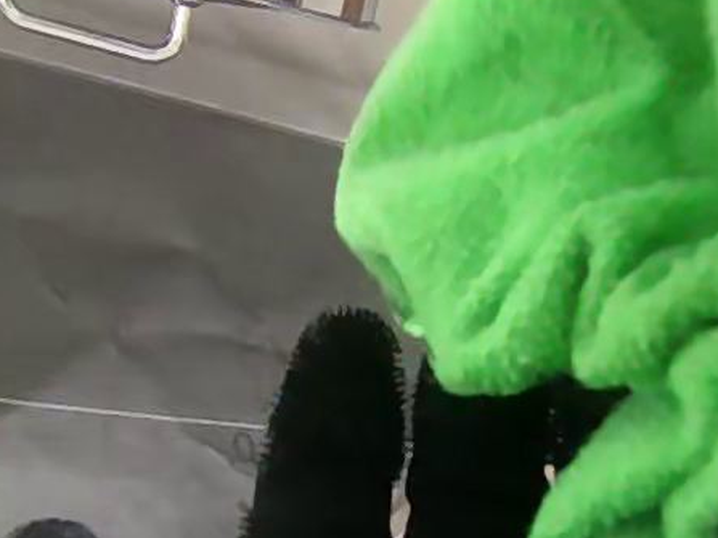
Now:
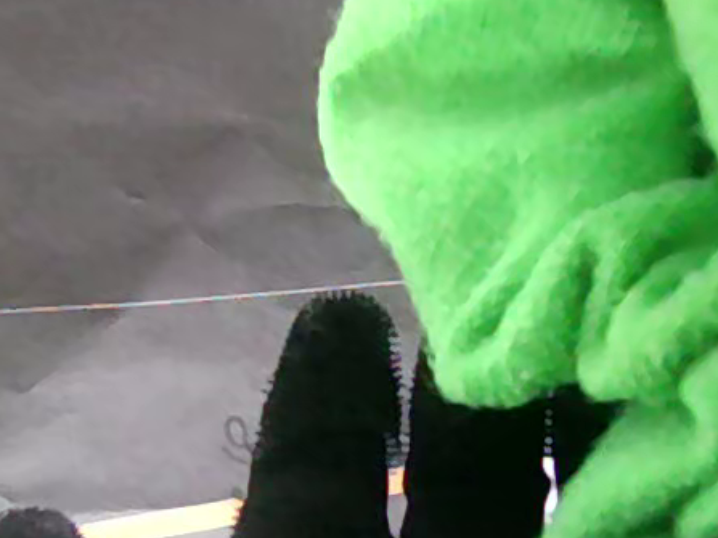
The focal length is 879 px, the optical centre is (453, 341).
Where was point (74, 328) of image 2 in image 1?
out of view
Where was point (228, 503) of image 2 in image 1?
out of view
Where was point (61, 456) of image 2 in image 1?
out of view
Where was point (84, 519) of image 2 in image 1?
out of view
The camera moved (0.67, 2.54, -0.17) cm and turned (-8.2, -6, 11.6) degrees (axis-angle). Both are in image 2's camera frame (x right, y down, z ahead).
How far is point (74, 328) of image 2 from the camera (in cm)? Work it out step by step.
In image 1: out of view, so can't triangulate
Depth: about 48.7 cm
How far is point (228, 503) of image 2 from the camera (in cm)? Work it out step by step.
In image 1: out of view, so can't triangulate
Depth: about 56.1 cm
